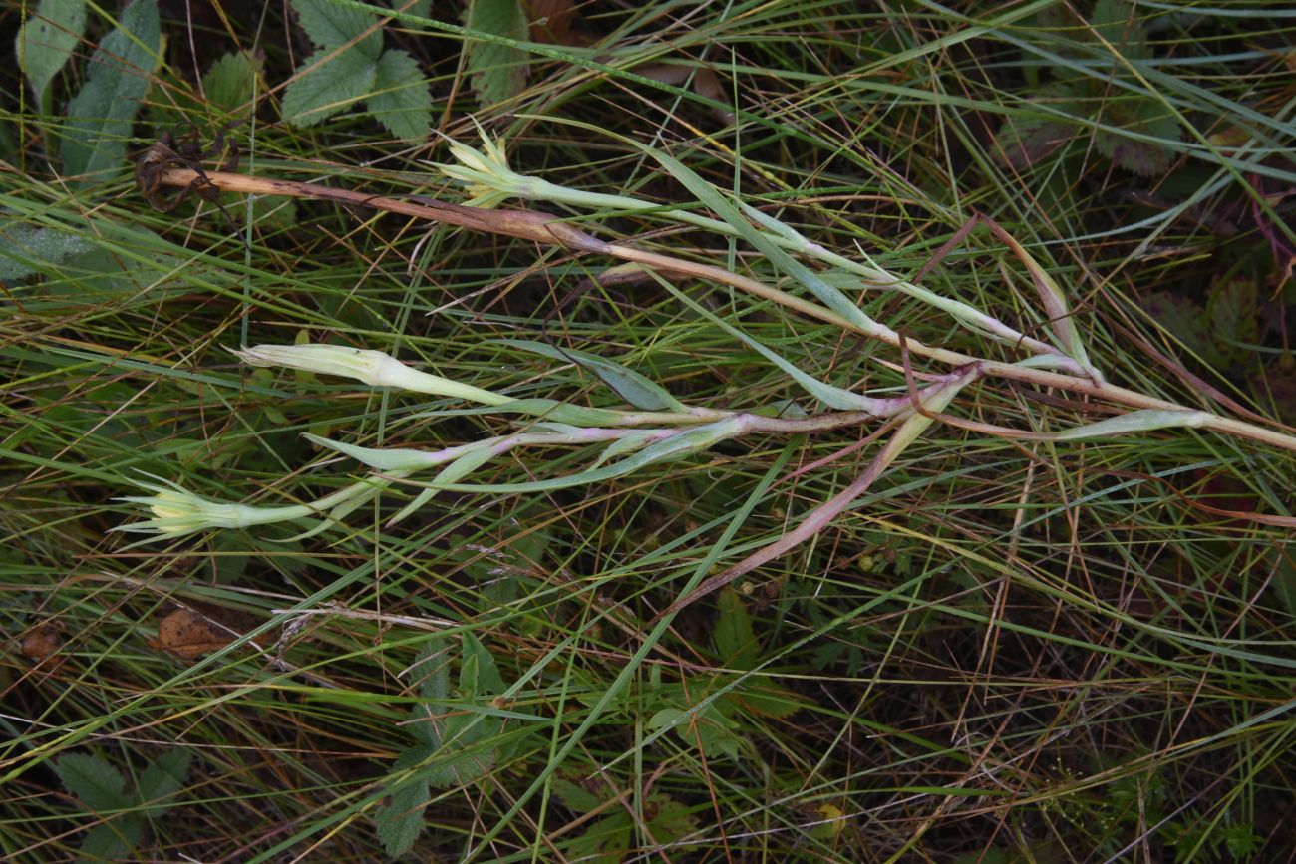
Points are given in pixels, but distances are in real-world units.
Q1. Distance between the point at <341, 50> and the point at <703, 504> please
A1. About 14.3 cm

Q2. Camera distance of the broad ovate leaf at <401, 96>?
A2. About 32.4 cm

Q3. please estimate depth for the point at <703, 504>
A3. About 32.2 cm

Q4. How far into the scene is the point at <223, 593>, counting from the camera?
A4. About 31.6 cm

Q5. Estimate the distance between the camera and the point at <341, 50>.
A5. About 31.8 cm

